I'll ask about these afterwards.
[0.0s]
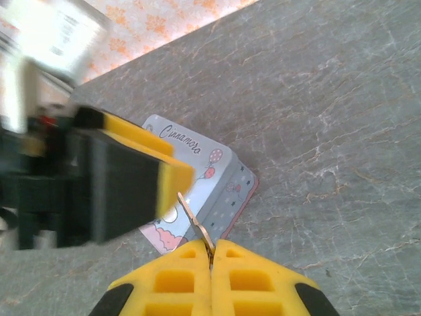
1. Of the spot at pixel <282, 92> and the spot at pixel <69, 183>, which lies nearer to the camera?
spot at pixel <69, 183>
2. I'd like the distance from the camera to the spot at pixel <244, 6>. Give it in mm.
513
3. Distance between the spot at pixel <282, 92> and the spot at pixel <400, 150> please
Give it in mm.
165
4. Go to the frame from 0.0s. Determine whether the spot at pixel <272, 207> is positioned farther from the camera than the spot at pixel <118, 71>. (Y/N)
N.
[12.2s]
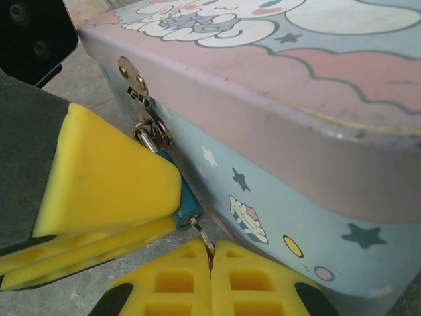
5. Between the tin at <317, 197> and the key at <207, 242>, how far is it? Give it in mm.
52
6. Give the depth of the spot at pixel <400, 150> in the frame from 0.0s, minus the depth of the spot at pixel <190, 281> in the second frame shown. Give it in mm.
181
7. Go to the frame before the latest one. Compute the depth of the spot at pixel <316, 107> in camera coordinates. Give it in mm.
326
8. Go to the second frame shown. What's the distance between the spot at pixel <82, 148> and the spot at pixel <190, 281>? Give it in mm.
46
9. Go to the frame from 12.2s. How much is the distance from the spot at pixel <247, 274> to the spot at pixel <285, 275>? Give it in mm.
10
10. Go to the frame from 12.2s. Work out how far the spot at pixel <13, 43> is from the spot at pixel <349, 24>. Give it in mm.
129
